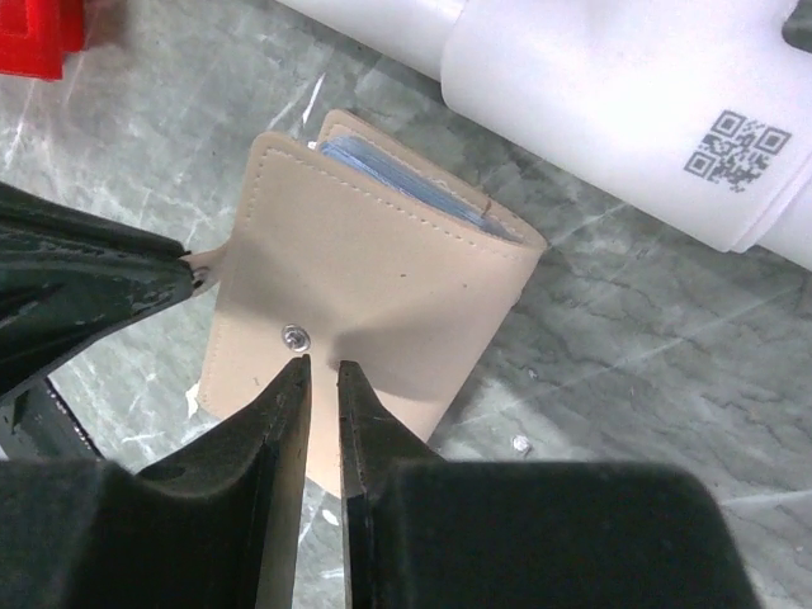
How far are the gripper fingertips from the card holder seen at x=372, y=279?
3.0 centimeters
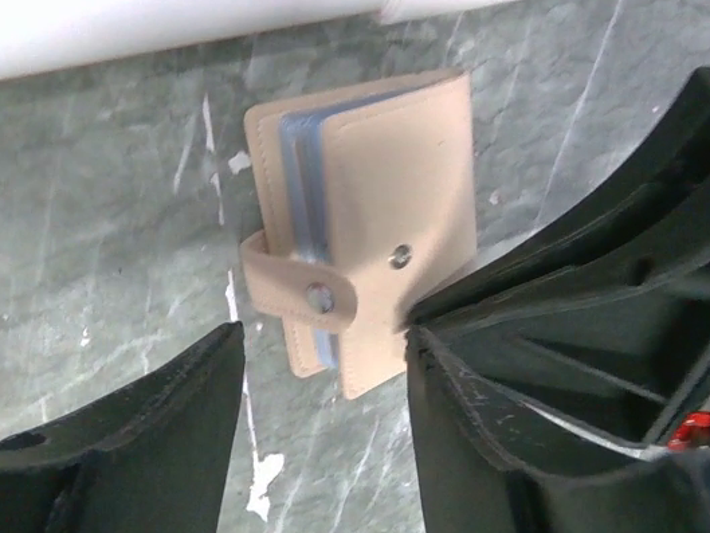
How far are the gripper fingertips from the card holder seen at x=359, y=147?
6.1 centimeters
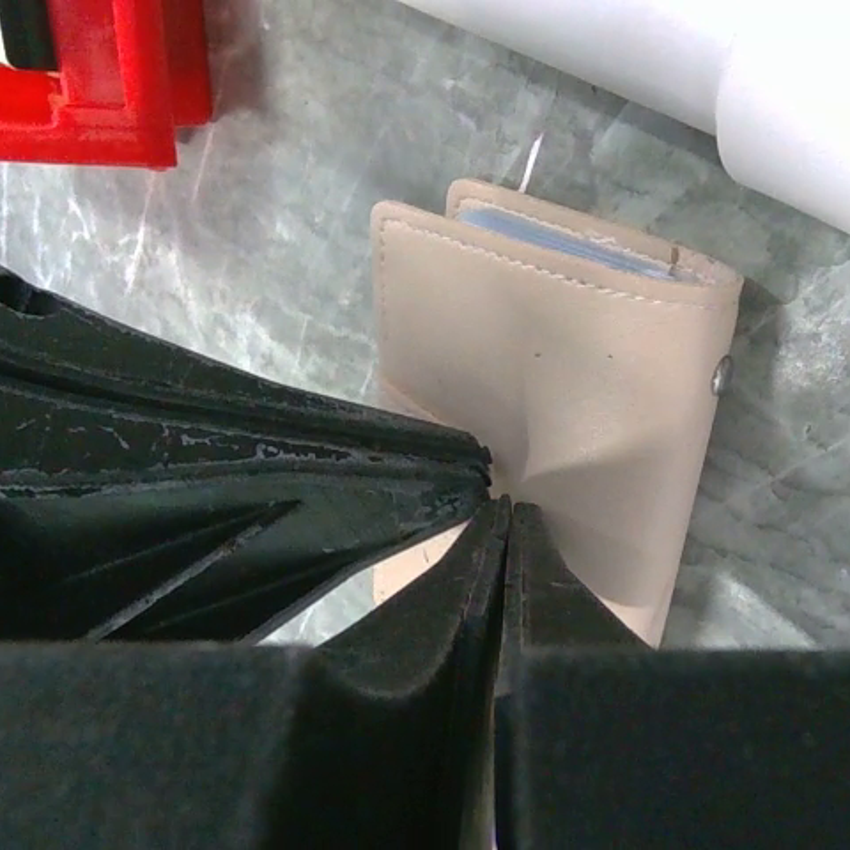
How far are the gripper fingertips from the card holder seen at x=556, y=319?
4.0 centimeters
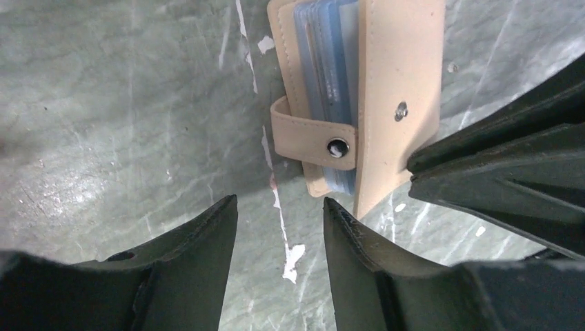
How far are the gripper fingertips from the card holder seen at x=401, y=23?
9.3 centimeters
